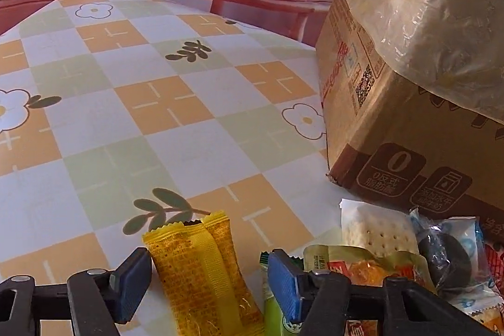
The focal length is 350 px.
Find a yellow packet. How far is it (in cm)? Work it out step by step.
Location: (216, 311)
Edges: (168, 299), (241, 274)
Apparent size = sqrt((241 - 168)**2 + (299 - 274)**2) = 77 px
Real size ~ 3.2 cm
Distance from the camera = focal length * real size / apparent size = 350 * 3.2 / 77 = 14.5 cm
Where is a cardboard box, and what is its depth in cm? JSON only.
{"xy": [404, 148], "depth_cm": 18.3}
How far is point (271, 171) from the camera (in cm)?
22.4
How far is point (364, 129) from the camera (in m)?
0.184
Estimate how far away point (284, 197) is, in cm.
21.2
